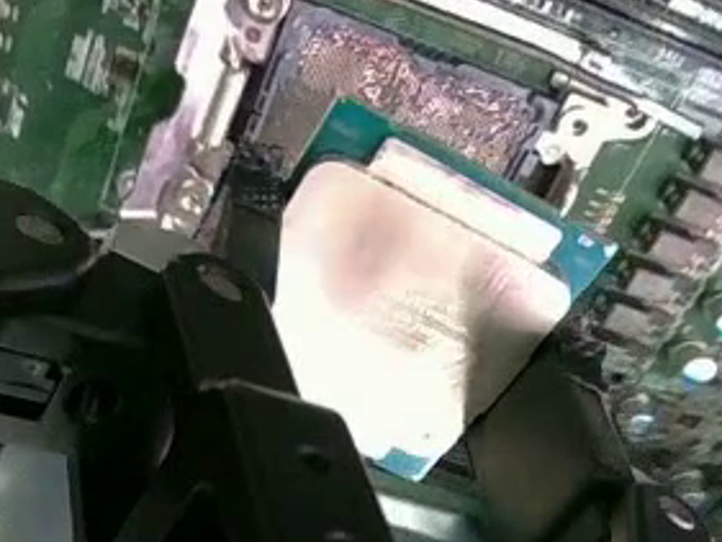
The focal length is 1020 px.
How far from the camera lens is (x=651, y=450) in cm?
27.0

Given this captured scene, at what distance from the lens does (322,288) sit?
0.146 metres

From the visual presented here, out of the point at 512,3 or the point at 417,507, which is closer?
the point at 512,3

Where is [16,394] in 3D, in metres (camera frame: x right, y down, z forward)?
(-0.035, 0.012, 0.101)

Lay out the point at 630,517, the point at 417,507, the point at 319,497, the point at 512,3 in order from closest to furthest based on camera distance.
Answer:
the point at 319,497 → the point at 630,517 → the point at 512,3 → the point at 417,507

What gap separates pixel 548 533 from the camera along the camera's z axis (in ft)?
0.420

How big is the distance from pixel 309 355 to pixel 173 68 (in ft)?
0.297

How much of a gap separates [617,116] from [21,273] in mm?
156

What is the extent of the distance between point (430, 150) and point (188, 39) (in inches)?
3.35

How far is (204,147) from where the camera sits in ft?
0.715

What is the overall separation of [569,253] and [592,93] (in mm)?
82

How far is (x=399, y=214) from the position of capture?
5.51 inches

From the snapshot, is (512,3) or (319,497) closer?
(319,497)

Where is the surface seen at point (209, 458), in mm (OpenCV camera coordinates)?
(-13, 16, 85)

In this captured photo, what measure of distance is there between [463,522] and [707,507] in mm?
67

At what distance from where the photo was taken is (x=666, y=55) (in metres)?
0.216

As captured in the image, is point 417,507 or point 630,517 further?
point 417,507

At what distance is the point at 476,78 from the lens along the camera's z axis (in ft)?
0.706

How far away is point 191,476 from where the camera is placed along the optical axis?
87 millimetres

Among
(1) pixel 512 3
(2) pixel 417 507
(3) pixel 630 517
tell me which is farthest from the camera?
(2) pixel 417 507

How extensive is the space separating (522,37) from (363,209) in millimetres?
89

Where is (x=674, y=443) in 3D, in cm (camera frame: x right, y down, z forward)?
(8.2, 4.5, 26.8)

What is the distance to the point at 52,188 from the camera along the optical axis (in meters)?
0.230
